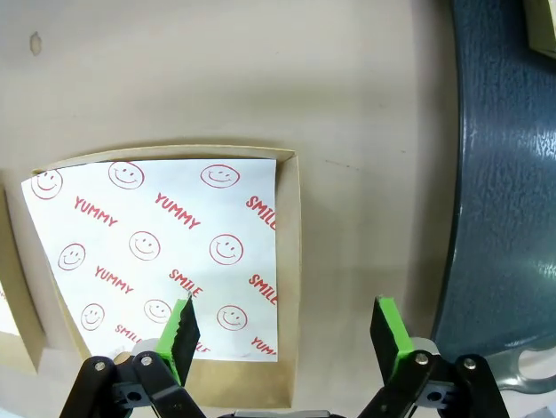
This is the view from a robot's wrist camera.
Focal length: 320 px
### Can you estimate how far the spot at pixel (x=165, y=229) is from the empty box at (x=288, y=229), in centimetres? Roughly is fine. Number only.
7

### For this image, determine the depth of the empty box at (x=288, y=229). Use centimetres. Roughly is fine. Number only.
16

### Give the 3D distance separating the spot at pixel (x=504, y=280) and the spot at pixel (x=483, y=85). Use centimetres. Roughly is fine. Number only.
12

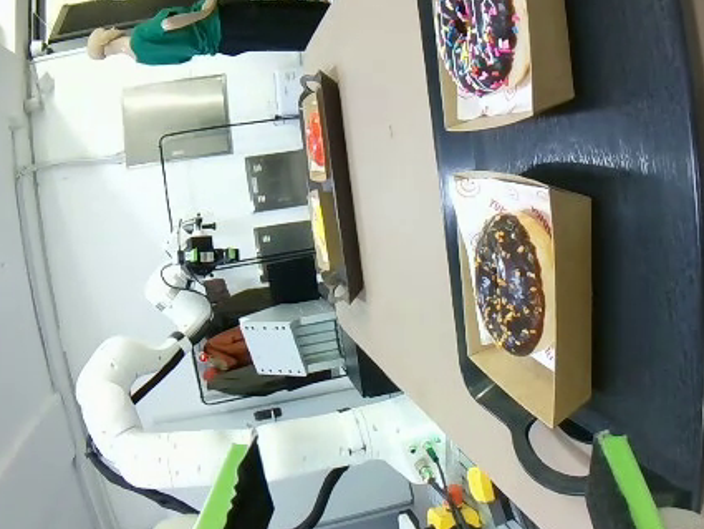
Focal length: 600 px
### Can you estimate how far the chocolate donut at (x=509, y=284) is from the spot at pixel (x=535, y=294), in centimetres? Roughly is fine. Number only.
3

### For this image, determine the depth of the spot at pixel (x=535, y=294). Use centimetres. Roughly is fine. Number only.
34

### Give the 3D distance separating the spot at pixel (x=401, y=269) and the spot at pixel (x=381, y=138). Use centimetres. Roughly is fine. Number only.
16

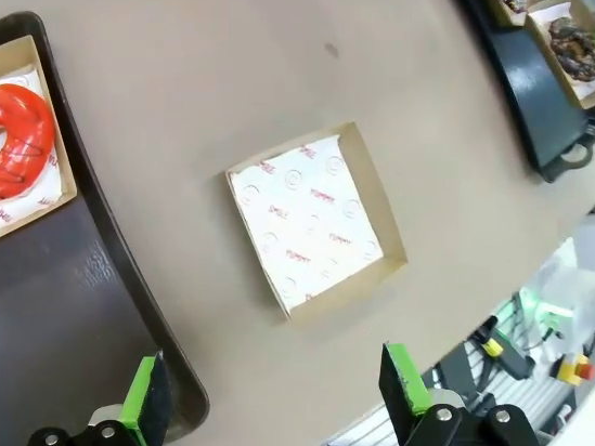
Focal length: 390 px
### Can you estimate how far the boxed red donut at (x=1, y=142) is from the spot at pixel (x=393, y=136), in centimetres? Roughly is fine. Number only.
36

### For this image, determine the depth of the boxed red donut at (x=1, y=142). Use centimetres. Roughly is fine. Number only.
23

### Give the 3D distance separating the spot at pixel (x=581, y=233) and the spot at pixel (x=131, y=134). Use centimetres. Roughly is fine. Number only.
216

